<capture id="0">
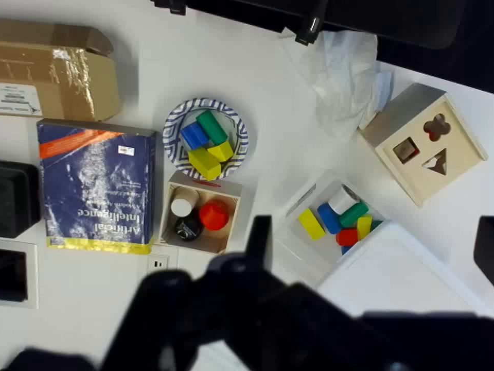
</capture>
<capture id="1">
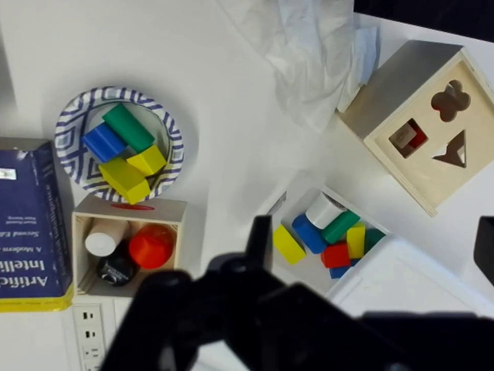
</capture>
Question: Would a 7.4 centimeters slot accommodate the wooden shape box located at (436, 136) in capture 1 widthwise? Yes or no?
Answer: no

